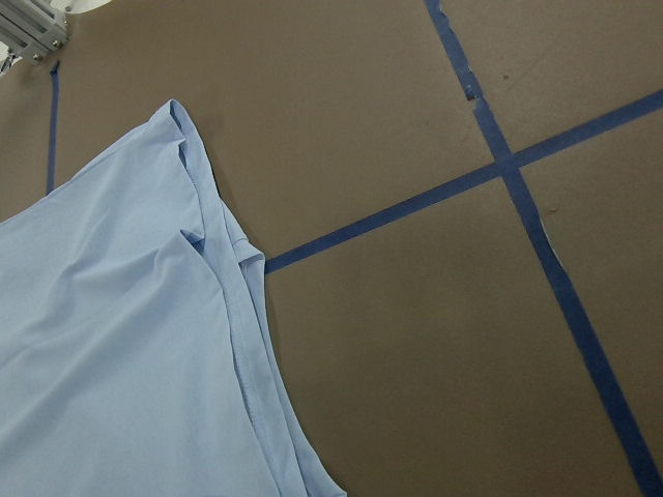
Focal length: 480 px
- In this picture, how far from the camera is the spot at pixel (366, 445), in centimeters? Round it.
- Around 26 cm.
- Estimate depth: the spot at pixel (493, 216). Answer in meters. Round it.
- Somewhere near 0.27 m.
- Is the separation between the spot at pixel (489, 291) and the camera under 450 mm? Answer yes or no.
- Yes.
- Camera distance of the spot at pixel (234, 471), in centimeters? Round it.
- The camera is 29 cm from the spot at pixel (234, 471).
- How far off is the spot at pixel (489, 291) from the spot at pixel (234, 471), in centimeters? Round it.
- approx 18 cm
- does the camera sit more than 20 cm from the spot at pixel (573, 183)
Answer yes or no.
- Yes.
